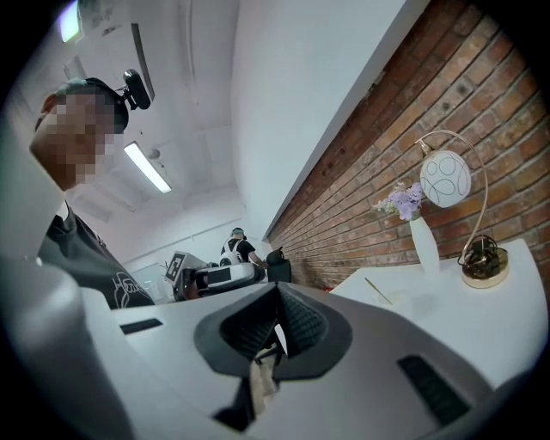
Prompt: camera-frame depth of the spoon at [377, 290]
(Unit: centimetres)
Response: Approx. 41.8cm.

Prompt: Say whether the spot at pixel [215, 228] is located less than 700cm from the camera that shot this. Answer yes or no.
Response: Yes.

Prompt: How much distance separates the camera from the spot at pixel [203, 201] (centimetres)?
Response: Approx. 302.0cm.

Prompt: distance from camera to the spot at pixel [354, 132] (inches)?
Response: Approx. 18.6in.

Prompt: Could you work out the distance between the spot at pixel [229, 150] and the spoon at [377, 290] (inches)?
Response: Approx. 109.7in.

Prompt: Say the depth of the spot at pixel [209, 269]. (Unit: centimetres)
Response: Approx. 19.1cm.

